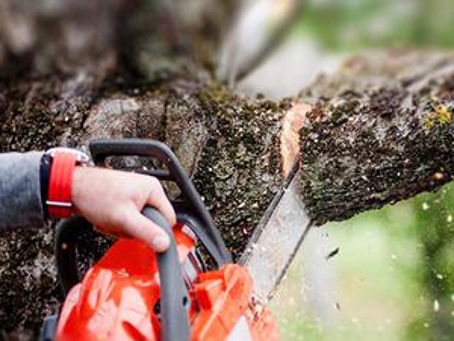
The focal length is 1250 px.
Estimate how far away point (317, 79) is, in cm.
132.8
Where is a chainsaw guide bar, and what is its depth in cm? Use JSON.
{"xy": [277, 238], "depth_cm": 156.4}
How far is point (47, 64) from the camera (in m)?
1.221
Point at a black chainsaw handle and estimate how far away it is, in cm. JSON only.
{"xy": [171, 296], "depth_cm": 116.2}
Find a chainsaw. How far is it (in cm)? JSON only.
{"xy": [170, 300], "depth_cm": 115.9}
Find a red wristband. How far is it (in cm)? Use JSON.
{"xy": [61, 184], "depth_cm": 126.2}
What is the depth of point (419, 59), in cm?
124.0
